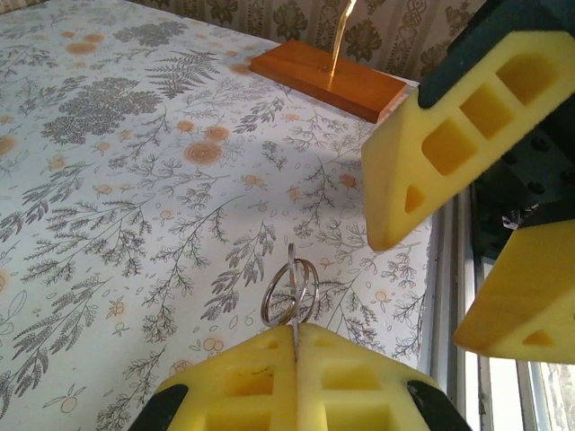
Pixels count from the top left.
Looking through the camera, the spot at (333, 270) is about 301 mm away.
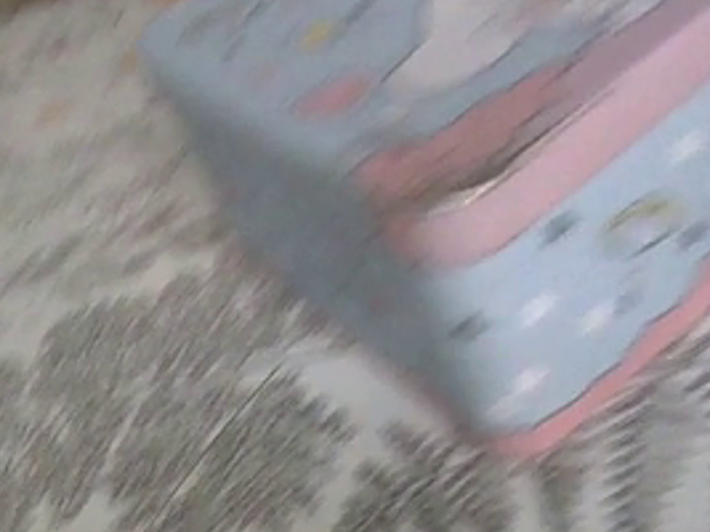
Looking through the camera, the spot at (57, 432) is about 274 mm away.
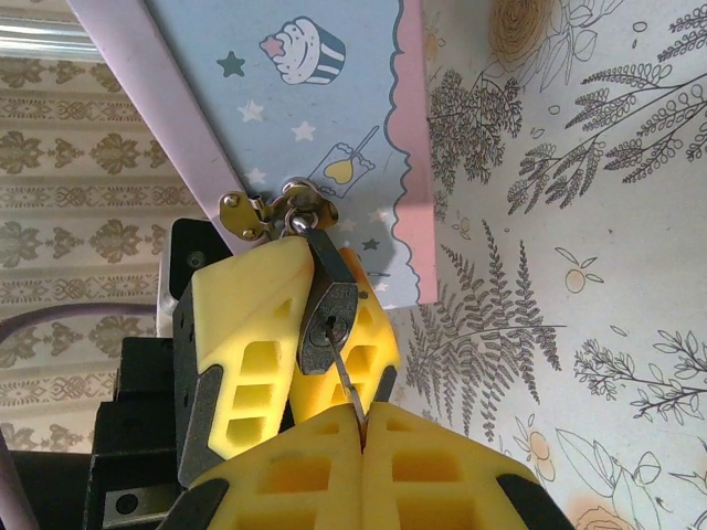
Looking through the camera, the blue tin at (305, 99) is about 114 mm away.
